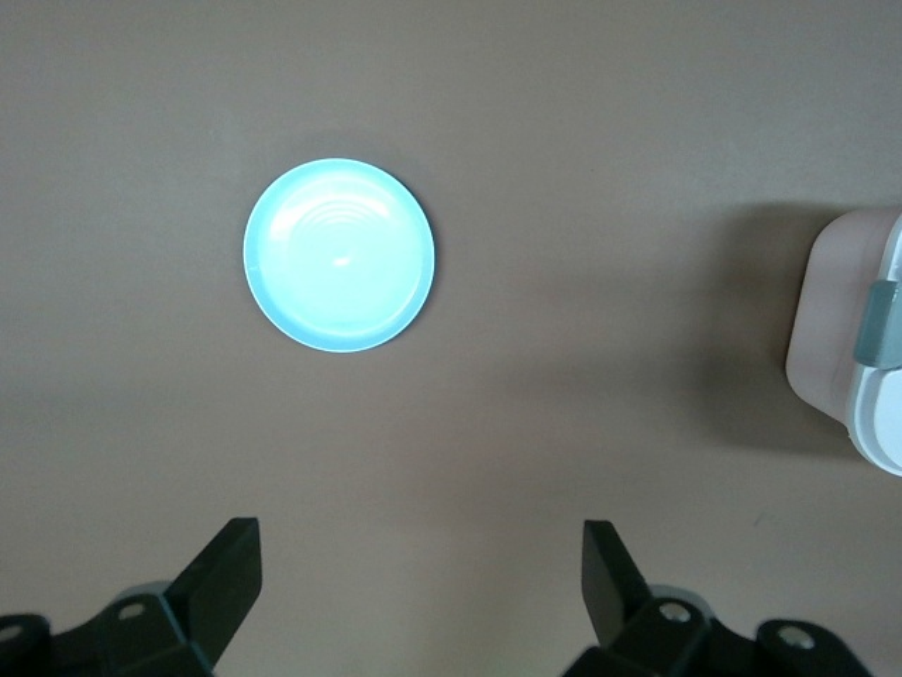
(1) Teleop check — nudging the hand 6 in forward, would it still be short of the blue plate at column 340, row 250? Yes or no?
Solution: Yes
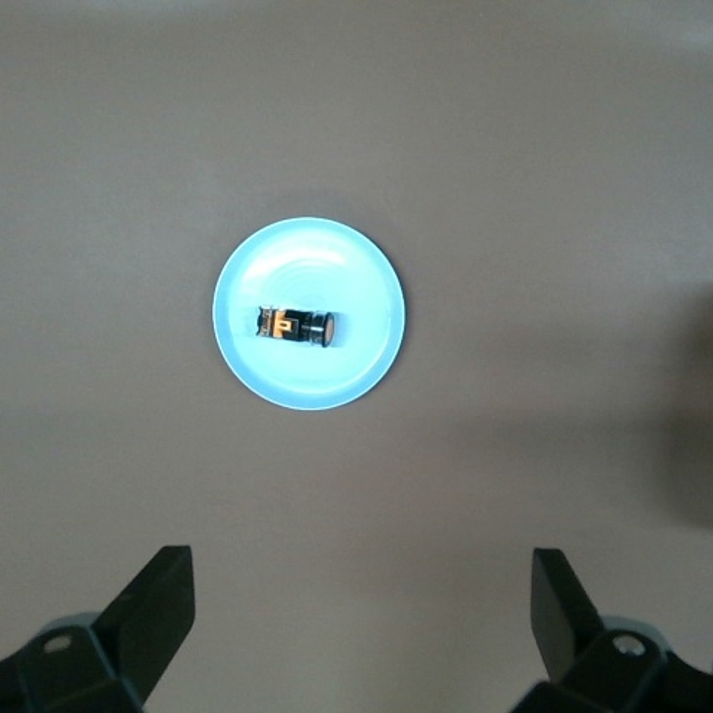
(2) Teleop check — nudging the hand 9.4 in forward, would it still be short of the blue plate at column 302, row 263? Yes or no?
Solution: Yes
